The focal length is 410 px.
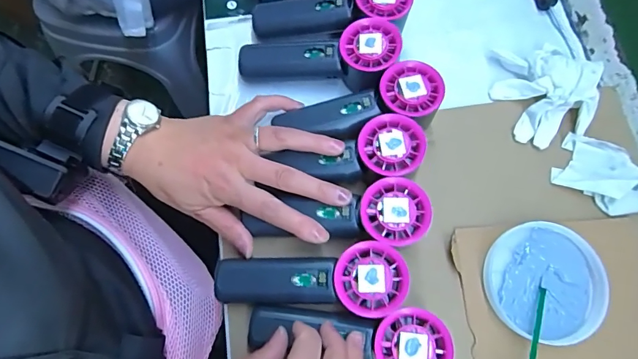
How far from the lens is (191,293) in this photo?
1.279ft

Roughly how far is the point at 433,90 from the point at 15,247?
32.5cm

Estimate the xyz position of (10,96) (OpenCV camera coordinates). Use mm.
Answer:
(-241, -65, 322)

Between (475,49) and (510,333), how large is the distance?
0.287m

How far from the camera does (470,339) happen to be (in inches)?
14.04

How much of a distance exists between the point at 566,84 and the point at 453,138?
0.373ft

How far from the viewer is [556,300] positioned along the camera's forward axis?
1.186 feet

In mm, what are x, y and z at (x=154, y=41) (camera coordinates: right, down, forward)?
(-318, -266, 798)

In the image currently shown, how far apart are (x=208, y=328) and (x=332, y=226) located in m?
0.161

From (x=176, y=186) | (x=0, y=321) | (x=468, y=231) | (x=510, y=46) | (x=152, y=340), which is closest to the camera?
(x=0, y=321)

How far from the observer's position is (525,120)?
41.0cm

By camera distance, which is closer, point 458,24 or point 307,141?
point 307,141

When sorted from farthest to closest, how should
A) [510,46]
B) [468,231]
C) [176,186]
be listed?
[510,46] → [468,231] → [176,186]

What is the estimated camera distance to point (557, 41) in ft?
1.409

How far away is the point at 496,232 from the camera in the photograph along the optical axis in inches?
15.00

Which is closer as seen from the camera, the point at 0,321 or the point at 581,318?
the point at 0,321

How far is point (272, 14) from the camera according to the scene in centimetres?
42.4

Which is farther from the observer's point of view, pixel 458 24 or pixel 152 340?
pixel 458 24

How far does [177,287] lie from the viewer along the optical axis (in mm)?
384

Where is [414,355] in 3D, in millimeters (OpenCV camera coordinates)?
(70, 129, 302)

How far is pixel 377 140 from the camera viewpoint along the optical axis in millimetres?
359

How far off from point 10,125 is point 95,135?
67 millimetres

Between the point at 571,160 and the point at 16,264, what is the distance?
444 mm
